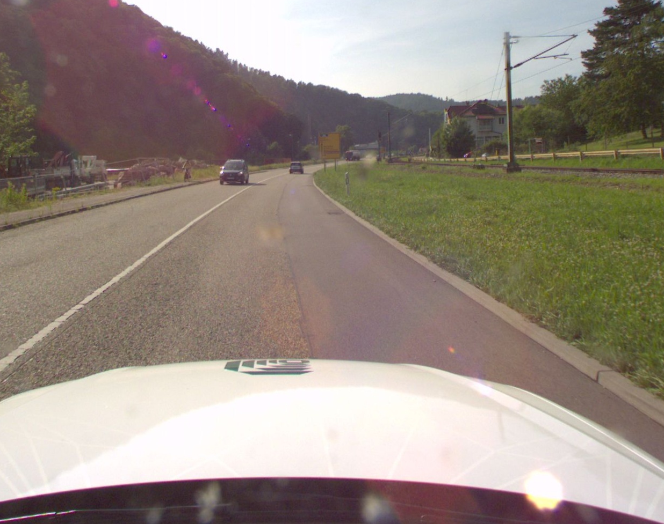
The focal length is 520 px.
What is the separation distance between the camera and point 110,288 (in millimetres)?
6430

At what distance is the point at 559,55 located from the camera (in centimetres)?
2861

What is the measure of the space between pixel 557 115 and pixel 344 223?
250 feet

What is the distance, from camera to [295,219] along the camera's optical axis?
14.7m

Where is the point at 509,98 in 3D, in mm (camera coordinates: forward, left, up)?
(28780, -9441, 8827)

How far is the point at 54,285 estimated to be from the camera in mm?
6523

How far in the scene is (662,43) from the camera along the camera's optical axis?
5711 centimetres

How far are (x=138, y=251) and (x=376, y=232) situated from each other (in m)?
4.99

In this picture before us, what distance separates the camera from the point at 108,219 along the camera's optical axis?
46.7ft

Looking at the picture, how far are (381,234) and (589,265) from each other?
4.64m

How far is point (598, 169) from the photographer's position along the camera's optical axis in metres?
29.0

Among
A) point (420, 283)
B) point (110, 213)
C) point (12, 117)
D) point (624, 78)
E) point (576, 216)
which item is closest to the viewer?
point (420, 283)

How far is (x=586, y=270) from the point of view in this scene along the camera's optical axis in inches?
267

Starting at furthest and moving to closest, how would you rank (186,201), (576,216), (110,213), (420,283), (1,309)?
(186,201), (110,213), (576,216), (420,283), (1,309)

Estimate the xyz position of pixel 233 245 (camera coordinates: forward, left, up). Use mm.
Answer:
(10096, 1969, 333)

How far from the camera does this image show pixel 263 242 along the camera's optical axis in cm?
1058

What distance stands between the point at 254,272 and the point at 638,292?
4.51 metres

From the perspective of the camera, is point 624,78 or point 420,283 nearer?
point 420,283

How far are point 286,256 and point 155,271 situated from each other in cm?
225

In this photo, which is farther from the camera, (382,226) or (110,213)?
(110,213)

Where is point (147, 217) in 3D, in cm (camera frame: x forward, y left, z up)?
(1483, 550, 126)

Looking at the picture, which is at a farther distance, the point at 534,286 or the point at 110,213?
the point at 110,213

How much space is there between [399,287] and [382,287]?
217mm
